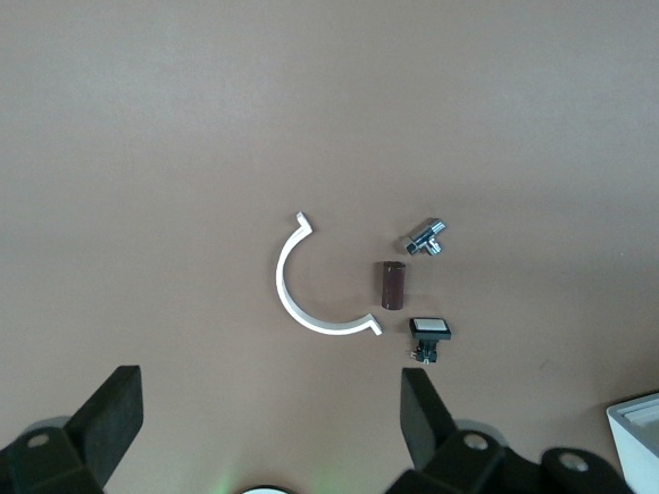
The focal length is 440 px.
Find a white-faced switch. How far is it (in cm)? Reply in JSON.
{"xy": [427, 332], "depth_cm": 59.5}
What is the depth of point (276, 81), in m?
0.566
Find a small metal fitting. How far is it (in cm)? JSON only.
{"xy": [427, 239], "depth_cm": 58.3}
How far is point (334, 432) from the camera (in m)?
0.667
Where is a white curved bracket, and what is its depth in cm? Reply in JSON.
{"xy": [288, 300], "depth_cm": 60.7}
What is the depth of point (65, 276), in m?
0.637
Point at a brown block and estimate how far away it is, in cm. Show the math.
Pixel: (390, 284)
Opposite edges: (392, 310), (393, 261)
Apparent size = √((393 − 392)² + (310 − 261)²) = 49 px
Real size ≈ 6.6 cm
Depth = focal length × real size / apparent size = 440 × 6.6 / 49 = 59.3 cm
